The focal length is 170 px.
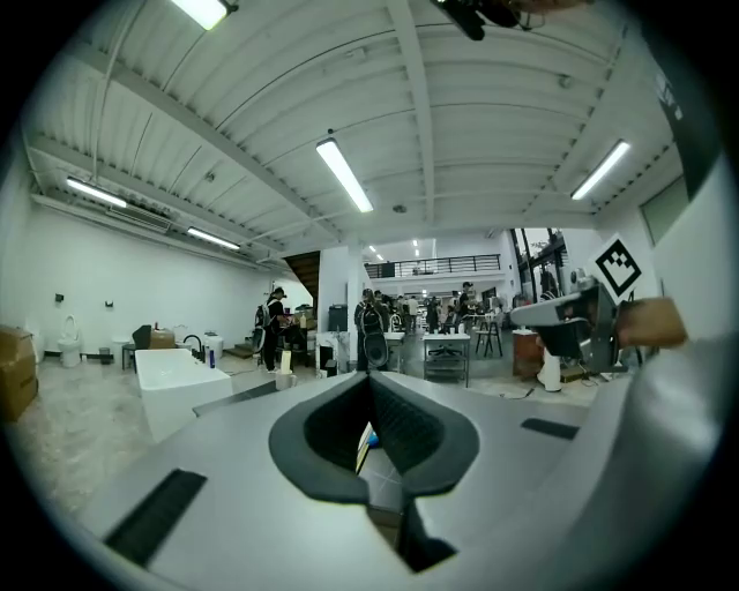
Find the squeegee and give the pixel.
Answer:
(365, 439)

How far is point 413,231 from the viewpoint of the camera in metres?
3.105

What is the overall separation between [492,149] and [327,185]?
2.117 metres

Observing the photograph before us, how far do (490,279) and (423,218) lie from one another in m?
2.933

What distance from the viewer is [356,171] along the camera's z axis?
1.937 m

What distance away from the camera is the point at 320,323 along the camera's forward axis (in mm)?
3685

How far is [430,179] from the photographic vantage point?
181.0 cm

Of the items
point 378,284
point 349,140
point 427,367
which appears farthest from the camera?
point 378,284

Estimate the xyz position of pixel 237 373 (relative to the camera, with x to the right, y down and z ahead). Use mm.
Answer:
(-2369, 1517, 2558)

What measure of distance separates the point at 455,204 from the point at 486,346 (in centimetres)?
260.0

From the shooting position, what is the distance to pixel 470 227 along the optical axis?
279.5 centimetres

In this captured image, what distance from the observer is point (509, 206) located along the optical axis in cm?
235.7

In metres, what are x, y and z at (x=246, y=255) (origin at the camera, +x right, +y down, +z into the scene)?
(-3.387, -0.973, 4.264)

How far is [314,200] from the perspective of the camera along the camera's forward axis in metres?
2.484

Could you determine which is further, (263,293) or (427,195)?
(263,293)

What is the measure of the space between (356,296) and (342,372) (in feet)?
4.644

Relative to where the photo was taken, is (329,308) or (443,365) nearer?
(443,365)

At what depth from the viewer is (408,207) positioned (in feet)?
8.910
